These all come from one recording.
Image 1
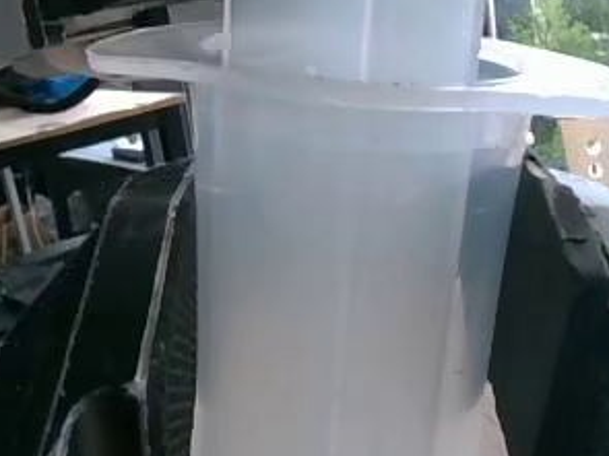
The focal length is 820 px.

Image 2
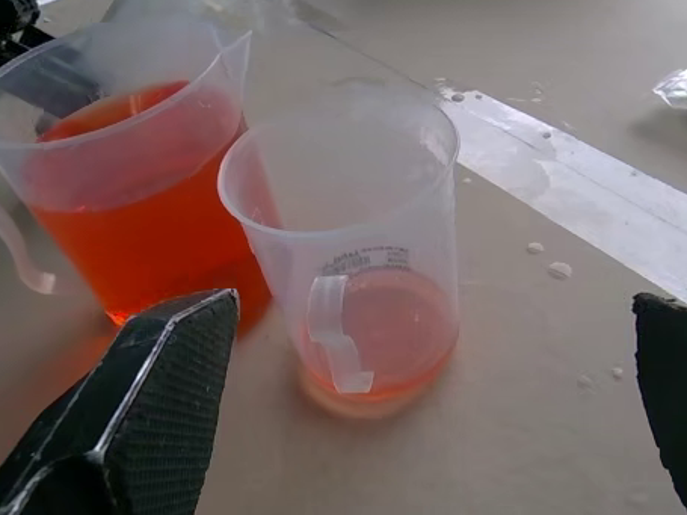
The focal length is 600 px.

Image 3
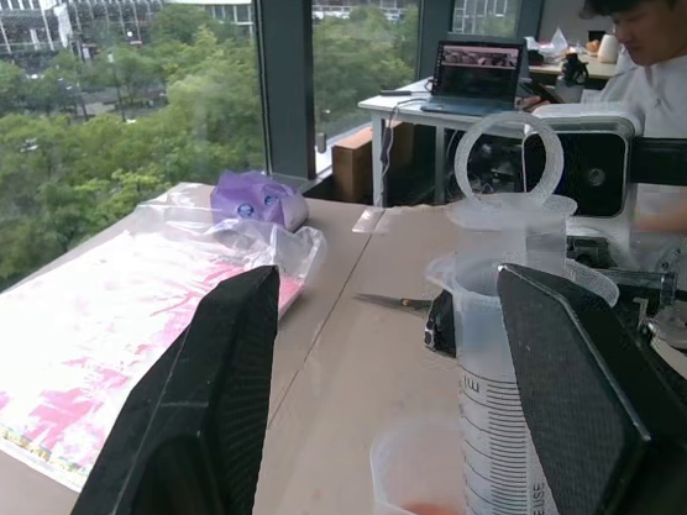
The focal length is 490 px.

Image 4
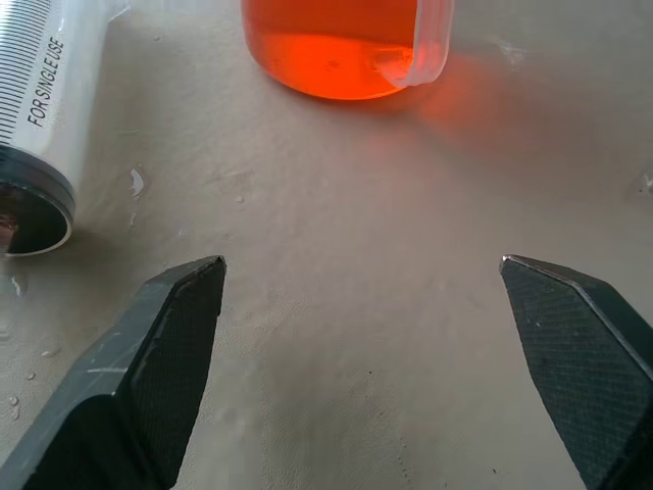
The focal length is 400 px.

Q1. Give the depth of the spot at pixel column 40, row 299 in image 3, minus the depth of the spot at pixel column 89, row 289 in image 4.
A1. 0.394m

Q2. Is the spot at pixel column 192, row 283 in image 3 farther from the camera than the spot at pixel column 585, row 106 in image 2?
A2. yes

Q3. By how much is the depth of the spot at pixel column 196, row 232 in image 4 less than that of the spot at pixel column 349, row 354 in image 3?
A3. 0.349m

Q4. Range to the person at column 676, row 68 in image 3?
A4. 0.905m

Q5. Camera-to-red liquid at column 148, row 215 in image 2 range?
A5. 0.195m

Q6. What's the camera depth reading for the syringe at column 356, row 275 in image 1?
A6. 0.083m

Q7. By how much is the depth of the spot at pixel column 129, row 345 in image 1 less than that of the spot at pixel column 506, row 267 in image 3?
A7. 0.038m

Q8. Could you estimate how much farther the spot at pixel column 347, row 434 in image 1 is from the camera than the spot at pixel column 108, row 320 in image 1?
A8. 0.025m

